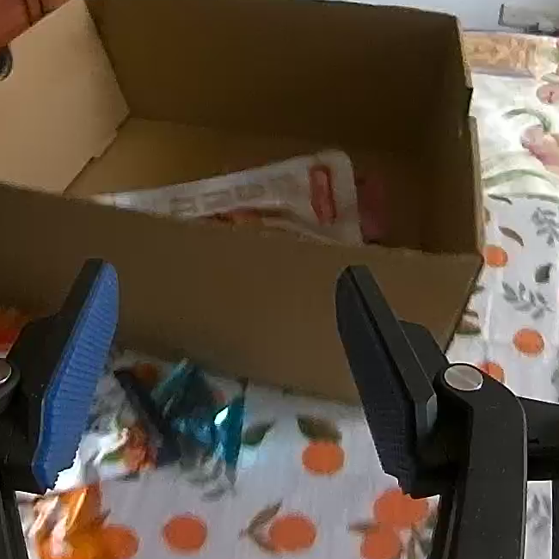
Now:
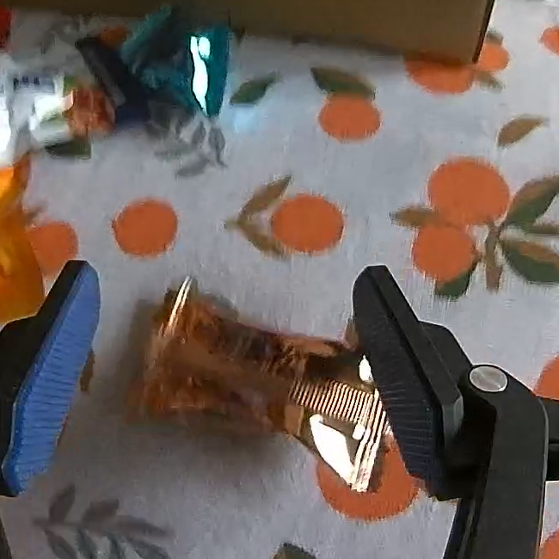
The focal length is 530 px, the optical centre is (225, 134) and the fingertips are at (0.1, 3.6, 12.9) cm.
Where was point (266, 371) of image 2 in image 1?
out of view
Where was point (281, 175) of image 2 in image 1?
[276, 499]
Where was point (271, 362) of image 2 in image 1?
out of view
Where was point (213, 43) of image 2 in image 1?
[231, 415]
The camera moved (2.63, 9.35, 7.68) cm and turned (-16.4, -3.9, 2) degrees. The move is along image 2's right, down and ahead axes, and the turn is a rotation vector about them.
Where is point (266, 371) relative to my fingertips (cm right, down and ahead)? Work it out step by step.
Same point in image 1: out of view, so can't triangulate
Depth: about 11.2 cm
Right of the camera: about 0.9 cm
Down from the camera: about 5.4 cm
From the fingertips = (right, down, depth) - fingertips = (0.9, 5.4, 11.2) - (0.1, 3.6, 12.9) = (0.8, 1.8, -1.7) cm
If I closed now, would that point be between the fingertips? maybe
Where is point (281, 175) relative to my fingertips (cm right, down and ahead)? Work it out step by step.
Same point in image 1: (276, 499)
Lens distortion: too large to triangulate
Depth: about 16.6 cm
Right of the camera = (x - centre x) * depth / focal length = (281 - 225) * 16.6 / 530 = 1.8 cm
Down from the camera = (y - centre y) * depth / focal length = (175 - 134) * 16.6 / 530 = 1.3 cm
From the fingertips = (right, down, depth) - fingertips = (1.8, 1.3, 16.6) - (0.1, 3.6, 12.9) = (1.7, -2.3, 3.7) cm
If I closed now, would that point be between the fingertips? no
